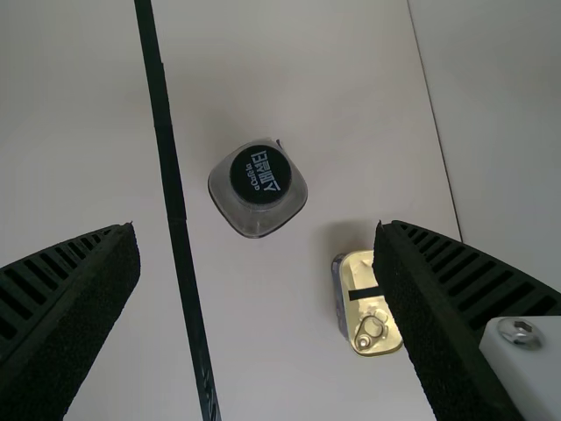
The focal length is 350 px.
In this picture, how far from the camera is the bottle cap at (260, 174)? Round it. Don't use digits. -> twenty-one centimetres
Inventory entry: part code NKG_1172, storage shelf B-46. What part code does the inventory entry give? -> NKG_1172
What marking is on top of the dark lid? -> Light-coloured lettering
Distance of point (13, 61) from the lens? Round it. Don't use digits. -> thirty-seven centimetres
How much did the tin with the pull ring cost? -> Can't tell from the photo.
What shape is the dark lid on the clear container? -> Round
